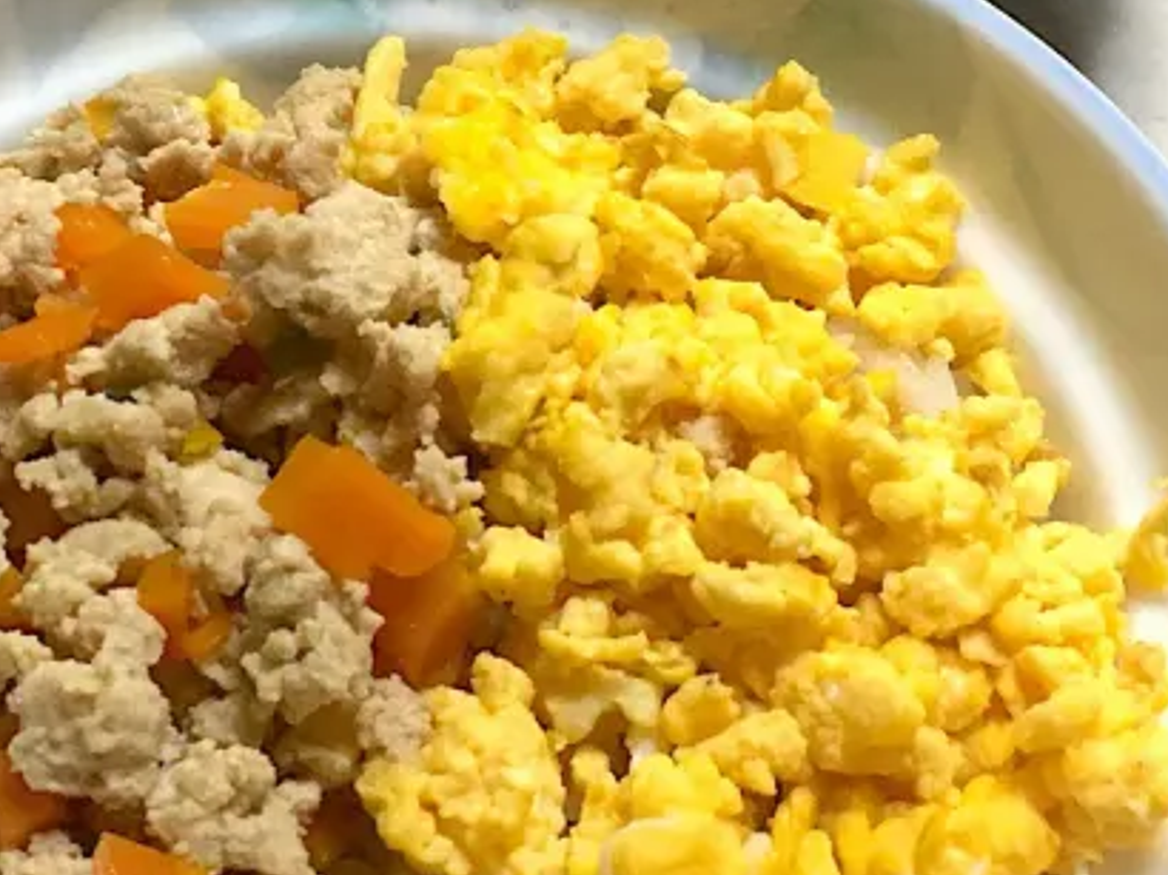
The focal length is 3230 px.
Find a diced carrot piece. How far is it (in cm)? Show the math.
Position in the image: (354, 514)
Edge pixels: (274, 474), (445, 557)
Apparent size = sqrt((445 - 274)**2 + (557 - 474)**2) = 190 px
Real size ~ 1.8 cm
Depth = focal length * real size / apparent size = 3230 * 1.8 / 190 = 30.6 cm
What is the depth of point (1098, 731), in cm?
29.8
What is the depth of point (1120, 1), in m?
0.400
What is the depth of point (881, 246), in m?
0.325
